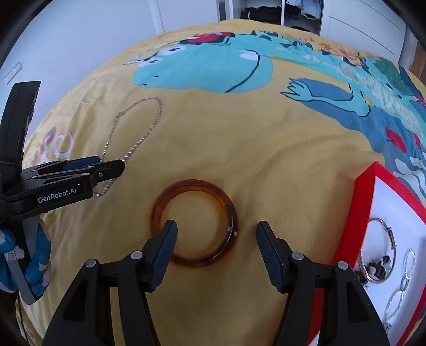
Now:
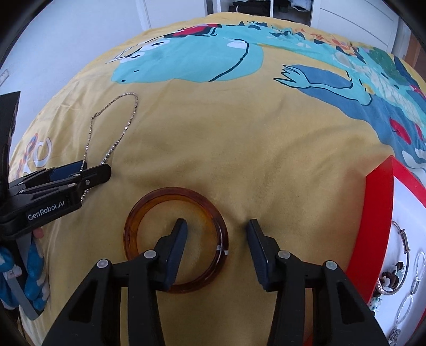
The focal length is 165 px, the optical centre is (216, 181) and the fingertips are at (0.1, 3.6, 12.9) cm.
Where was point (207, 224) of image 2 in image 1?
[221, 211]
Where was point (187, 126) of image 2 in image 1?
[206, 130]
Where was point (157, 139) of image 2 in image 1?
[180, 140]
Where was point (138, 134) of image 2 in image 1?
[163, 134]
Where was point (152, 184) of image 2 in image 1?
[176, 177]
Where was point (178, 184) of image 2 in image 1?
[198, 177]
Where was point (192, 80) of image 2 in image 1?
[210, 90]
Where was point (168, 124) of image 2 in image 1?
[190, 128]
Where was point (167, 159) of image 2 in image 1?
[189, 157]
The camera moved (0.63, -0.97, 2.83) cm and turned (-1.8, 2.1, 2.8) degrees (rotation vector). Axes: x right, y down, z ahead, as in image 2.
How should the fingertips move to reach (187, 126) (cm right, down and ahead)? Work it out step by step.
Match in image 1: (206, 130)
Lens distortion: too large to triangulate
Depth: about 14.0 cm
Right of the camera: about -2.6 cm
Down from the camera: about -5.0 cm
Offset = (right, down, depth) - fingertips = (-2.6, -5.0, 14.0) - (0.1, 3.6, 12.9) = (-2.7, -8.6, 1.1) cm
Between the fingers? no
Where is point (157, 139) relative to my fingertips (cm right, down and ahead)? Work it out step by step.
Match in image 1: (180, 140)
Lens distortion: too large to triangulate
Depth: about 13.6 cm
Right of the camera: about -5.3 cm
Down from the camera: about -3.7 cm
Offset = (right, down, depth) - fingertips = (-5.3, -3.7, 13.6) - (0.1, 3.6, 12.9) = (-5.4, -7.3, 0.7) cm
Between the fingers? no
